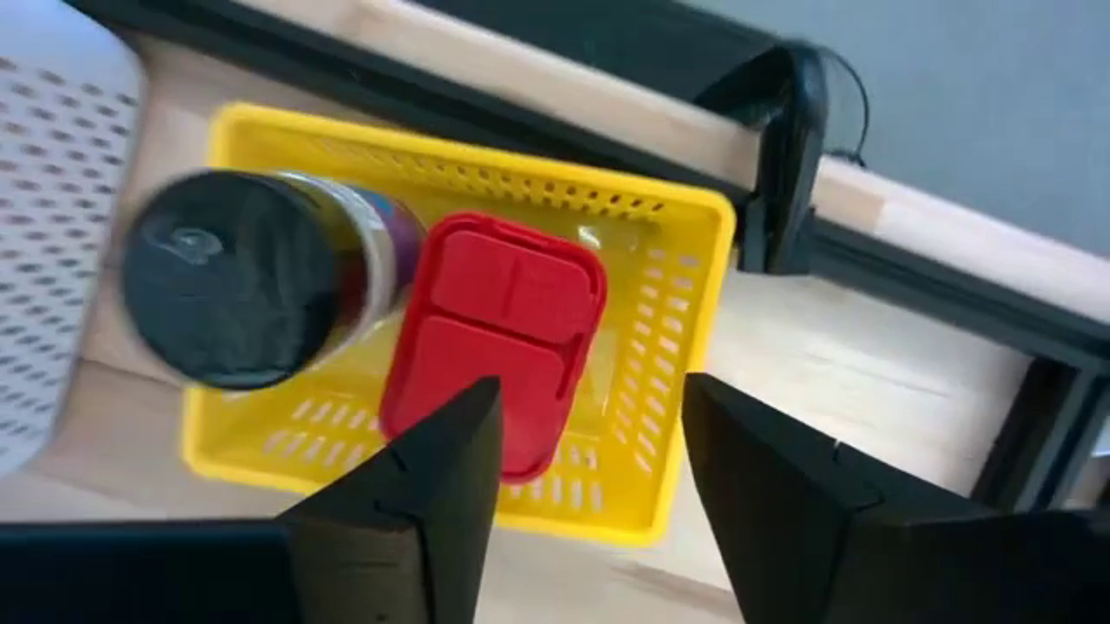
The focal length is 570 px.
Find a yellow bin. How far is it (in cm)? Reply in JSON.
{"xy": [694, 215], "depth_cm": 17.6}
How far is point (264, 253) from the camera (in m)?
0.106
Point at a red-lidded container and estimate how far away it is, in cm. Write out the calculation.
Position in the image: (495, 338)
Endpoints: (404, 318), (580, 375)
Size in the image = sqrt((580 - 404)^2 + (375 - 318)^2) = 185 px
Physical size: about 4.6 cm
Depth = focal length * physical size / size in the image = 570 * 4.6 / 185 = 14.2 cm
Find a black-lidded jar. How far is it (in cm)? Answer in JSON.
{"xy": [235, 279], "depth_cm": 10.6}
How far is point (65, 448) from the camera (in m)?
0.231
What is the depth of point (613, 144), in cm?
20.4
